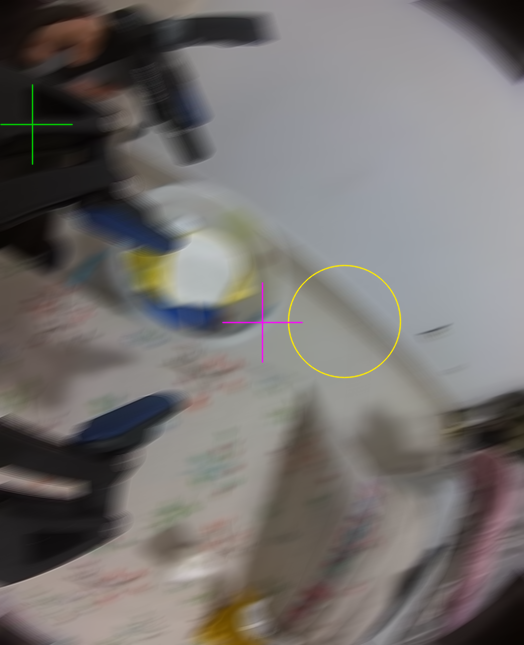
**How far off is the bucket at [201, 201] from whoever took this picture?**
0.270 m

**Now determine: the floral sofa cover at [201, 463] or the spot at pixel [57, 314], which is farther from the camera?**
The floral sofa cover at [201, 463]

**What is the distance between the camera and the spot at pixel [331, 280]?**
0.752 m

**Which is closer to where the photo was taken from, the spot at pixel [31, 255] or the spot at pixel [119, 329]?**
The spot at pixel [119, 329]

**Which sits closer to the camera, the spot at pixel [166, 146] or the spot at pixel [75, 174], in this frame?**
The spot at pixel [75, 174]

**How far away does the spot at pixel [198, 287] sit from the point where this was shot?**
0.243 m

